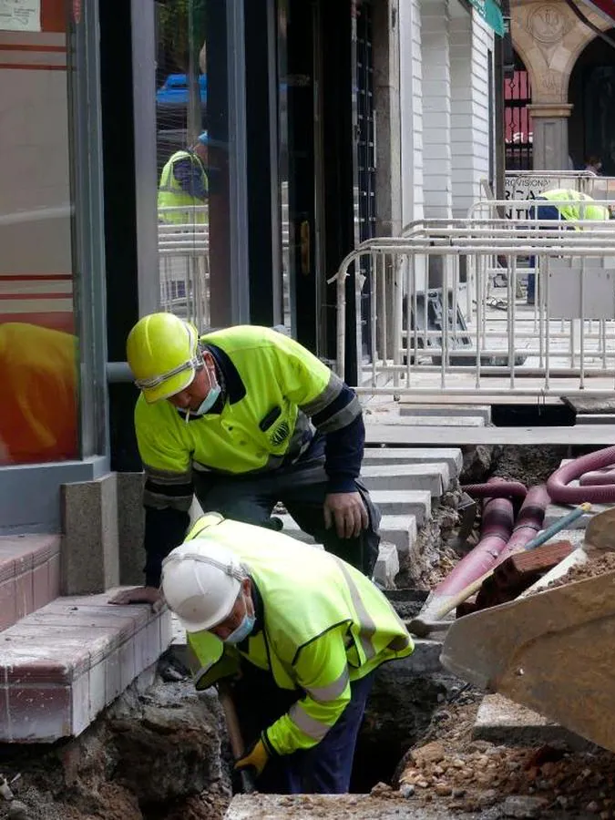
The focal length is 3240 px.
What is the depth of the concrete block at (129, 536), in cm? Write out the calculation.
Edge pixels: (129, 472), (131, 585)
Physical span ≈ 38.2 cm
Span in the image = sqrt((131 - 129)^2 + (585 - 472)^2) = 113 px
Depth = focal length * physical span / span in the image = 3240 * 38.2 / 113 = 1095.3 cm
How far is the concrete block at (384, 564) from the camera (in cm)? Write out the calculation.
Edge pixels: (392, 543), (382, 588)
Physical span ≈ 18.8 cm
Span in the image = sqrt((392 - 382)^2 + (588 - 543)^2) = 46 px
Depth = focal length * physical span / span in the image = 3240 * 18.8 / 46 = 1324.2 cm
